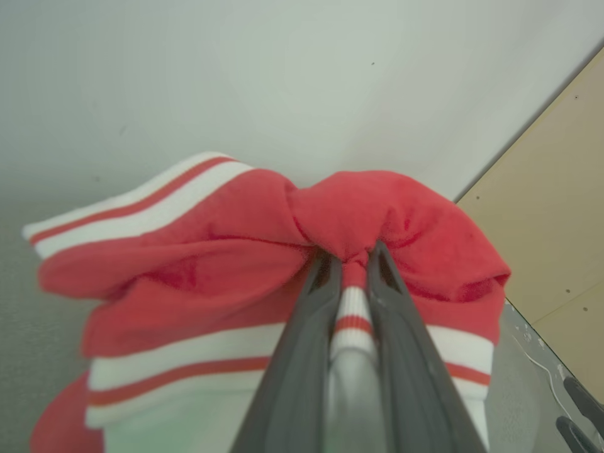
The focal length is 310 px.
Operator: Work out how far the spot at pixel (21, 254) is from the camera's viewpoint.
Robot: 11.6 inches, roughly.
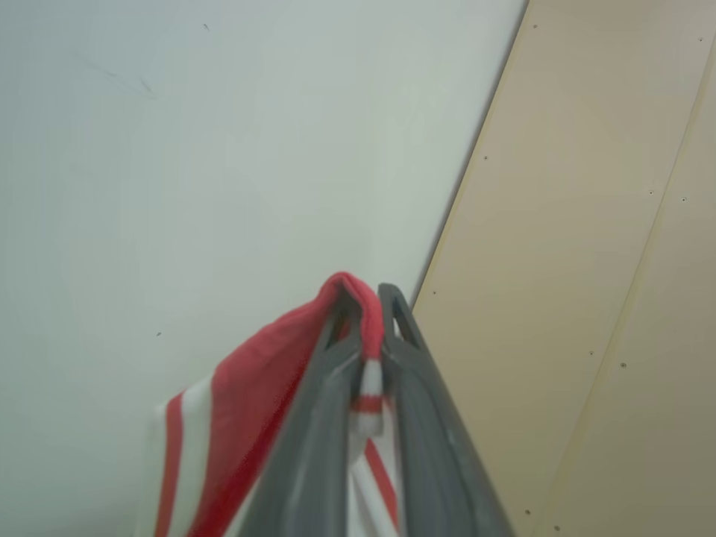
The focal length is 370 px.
Operator: Work out how far the spot at pixel (256, 191) is from the camera's viewpoint.
Robot: 19.2 inches, roughly.
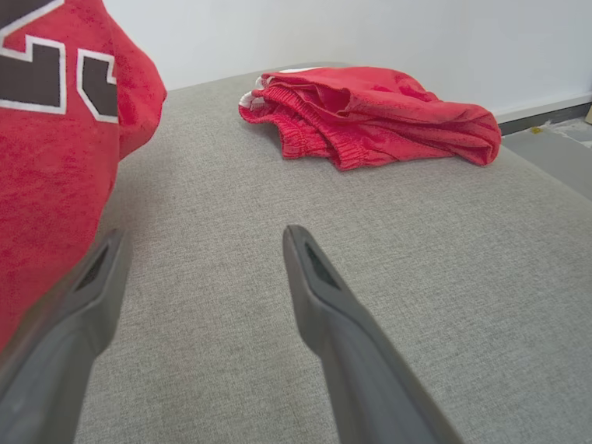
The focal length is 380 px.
Operator: Work out how far the spot at pixel (160, 308) is from the camera's viewpoint.
Robot: 8.2 inches, roughly.
